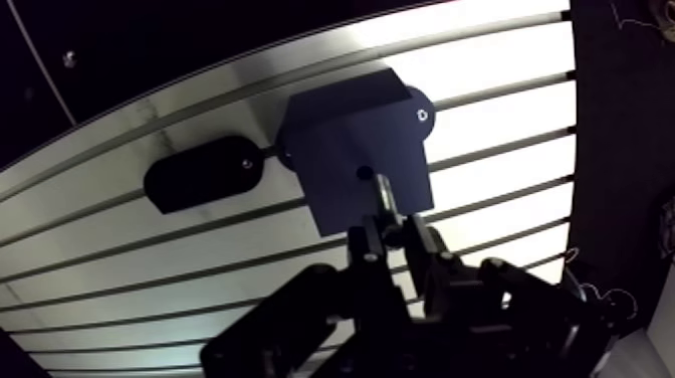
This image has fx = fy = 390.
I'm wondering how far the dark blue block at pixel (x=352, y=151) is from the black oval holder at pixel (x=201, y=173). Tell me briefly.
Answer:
Best guess: 5.1 inches.
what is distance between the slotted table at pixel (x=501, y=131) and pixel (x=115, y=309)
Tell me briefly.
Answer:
approx 17.3 inches
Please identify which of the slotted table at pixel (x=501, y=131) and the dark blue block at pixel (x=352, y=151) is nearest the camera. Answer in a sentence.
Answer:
The dark blue block is nearer the lens.
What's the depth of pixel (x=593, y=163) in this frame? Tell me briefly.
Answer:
Depth: 55.0 inches.
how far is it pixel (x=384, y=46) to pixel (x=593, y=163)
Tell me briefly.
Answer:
Roughly 64.0 inches in a straight line.
